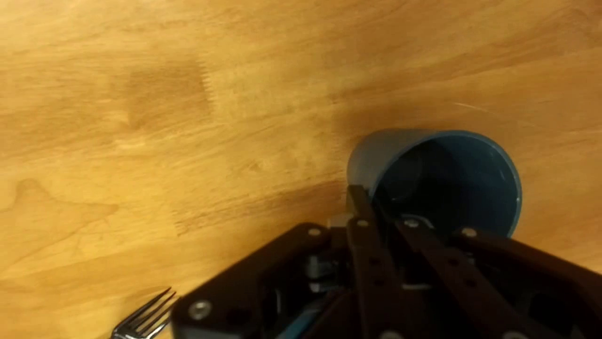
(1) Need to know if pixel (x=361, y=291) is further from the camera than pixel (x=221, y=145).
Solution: no
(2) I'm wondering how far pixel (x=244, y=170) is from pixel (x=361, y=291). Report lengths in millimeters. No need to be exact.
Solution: ~186mm
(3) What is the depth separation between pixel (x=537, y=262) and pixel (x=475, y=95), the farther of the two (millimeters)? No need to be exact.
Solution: ~163mm
